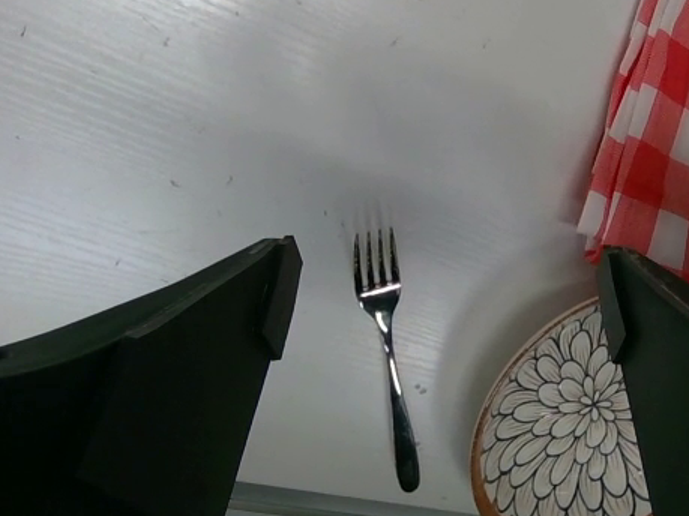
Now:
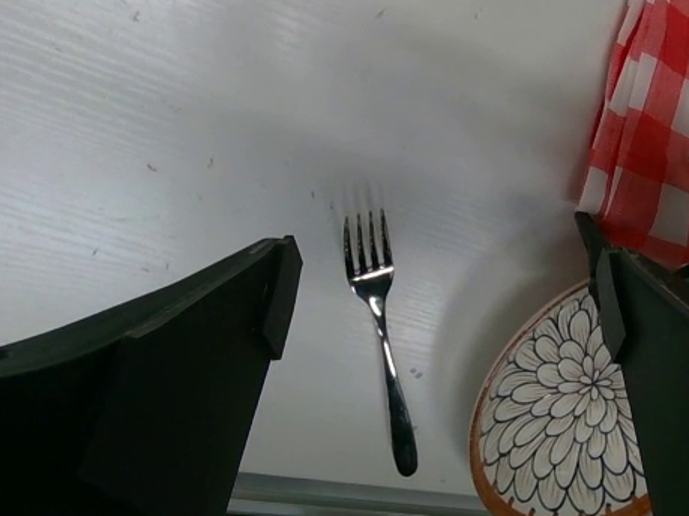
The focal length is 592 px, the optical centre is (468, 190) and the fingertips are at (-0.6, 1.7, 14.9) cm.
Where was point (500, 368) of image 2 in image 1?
[502, 385]
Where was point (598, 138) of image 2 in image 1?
[597, 163]
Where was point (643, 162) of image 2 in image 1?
[640, 188]
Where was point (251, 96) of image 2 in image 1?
[270, 118]
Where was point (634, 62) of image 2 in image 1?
[634, 92]
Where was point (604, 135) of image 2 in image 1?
[603, 161]
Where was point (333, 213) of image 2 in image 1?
[344, 231]
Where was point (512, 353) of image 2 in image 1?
[514, 371]
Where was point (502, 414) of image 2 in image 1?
[503, 432]
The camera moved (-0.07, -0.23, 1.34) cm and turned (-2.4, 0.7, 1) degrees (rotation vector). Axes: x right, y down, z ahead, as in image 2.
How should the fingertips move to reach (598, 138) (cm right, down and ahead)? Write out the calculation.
In image 1: (597, 163)
Lens distortion: small
Without the rotation = (597, 163) rotated by (2.4, -0.7, -1) degrees = (589, 136)
Shift in x = 589 - 598 = -9 px, too small to triangulate
Depth by eye ≈ 33.1 cm
Right of the camera = (x - centre x) × depth / focal length = (598 - 468) × 33.1 / 592 = 7.3 cm
Down from the camera = (y - centre y) × depth / focal length = (138 - 190) × 33.1 / 592 = -2.9 cm
From the fingertips = (right, down, depth) - fingertips = (7.3, -2.9, 33.1) - (-0.6, 1.7, 14.9) = (7.9, -4.6, 18.2) cm
Would closing now pinch that exact spot? no
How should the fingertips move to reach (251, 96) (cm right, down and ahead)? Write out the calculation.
In image 1: (270, 118)
Lens distortion: small
Without the rotation = (270, 118) rotated by (2.4, -0.7, -1) degrees = (259, 96)
Shift in x = 259 - 251 = 8 px, too small to triangulate
Depth by eye ≈ 28.2 cm
Right of the camera = (x - centre x) × depth / focal length = (251 - 468) × 28.2 / 592 = -10.3 cm
Down from the camera = (y - centre y) × depth / focal length = (96 - 190) × 28.2 / 592 = -4.5 cm
From the fingertips = (right, down, depth) - fingertips = (-10.3, -4.5, 28.2) - (-0.6, 1.7, 14.9) = (-9.7, -6.2, 13.3) cm
Would closing now pinch that exact spot? no
